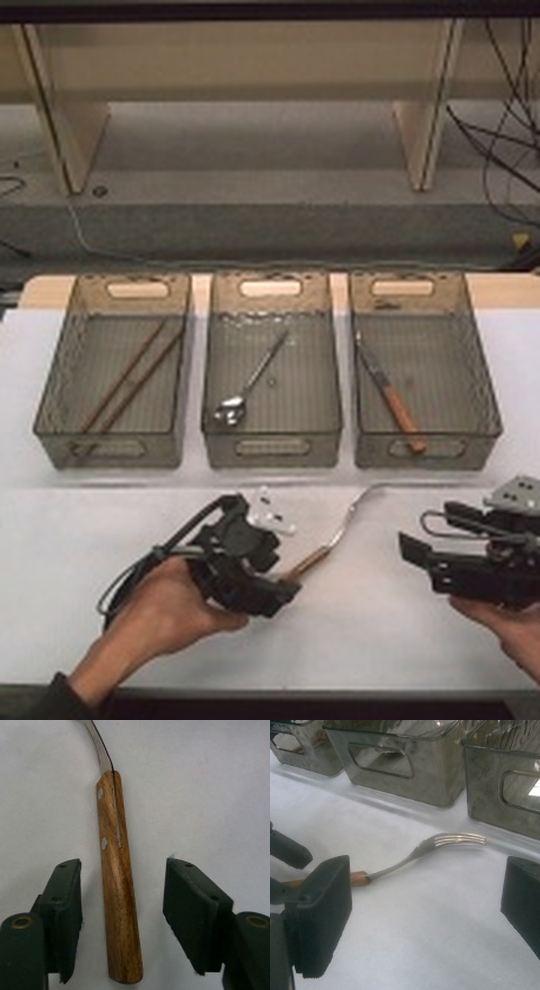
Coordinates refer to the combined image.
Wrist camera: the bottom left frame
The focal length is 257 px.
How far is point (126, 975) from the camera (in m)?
0.10
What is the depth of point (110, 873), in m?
0.11
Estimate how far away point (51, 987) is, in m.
0.11
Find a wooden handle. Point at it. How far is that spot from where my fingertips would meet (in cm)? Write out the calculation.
Where the fingertips would meet: at (124, 878), depth ~ 11.4 cm
Wooden handle: at (118, 891), depth ~ 11.0 cm
Ahead = object depth - fingertip depth = 11.0 - 11.4 = -0.4 cm
Right of the fingertips ~ -0.3 cm
Down from the fingertips ~ 0.5 cm
Total distance = sqrt(ahead**2 + right**2 + down**2) = sqrt((-0.4)**2 + (-0.3)**2 + 0.5**2) = 0.7 cm
